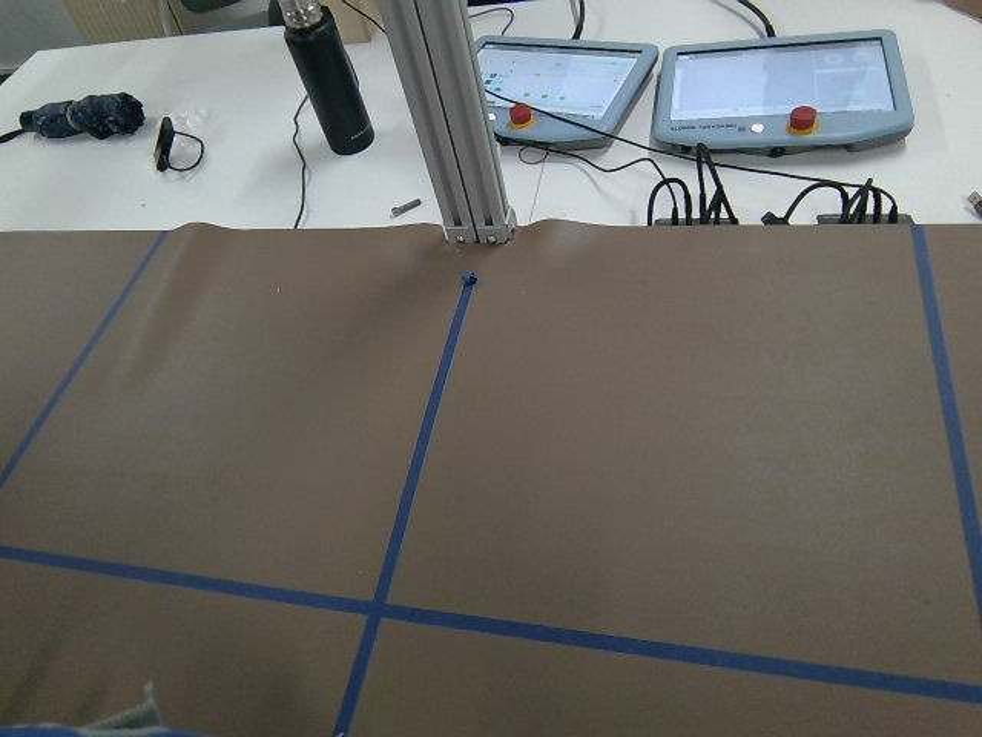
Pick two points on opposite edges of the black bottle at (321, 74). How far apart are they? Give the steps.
True span ≈ 7.0 cm
Opposite edges: (302, 82), (350, 64)
Apparent span = √((350 − 302)² + (82 − 64)²) = 51 px
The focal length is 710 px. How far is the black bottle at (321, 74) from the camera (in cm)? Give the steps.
Distance = focal length × true span ÷ apparent span = 710 × 7.0 ÷ 51 = 97.5 cm
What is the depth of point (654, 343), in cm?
61.0
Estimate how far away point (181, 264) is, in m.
0.799
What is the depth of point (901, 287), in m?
0.595
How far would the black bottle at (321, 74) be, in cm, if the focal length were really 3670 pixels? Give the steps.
Distance = focal length × true span ÷ apparent span = 3670 × 7.0 ÷ 51 = 503.7 cm
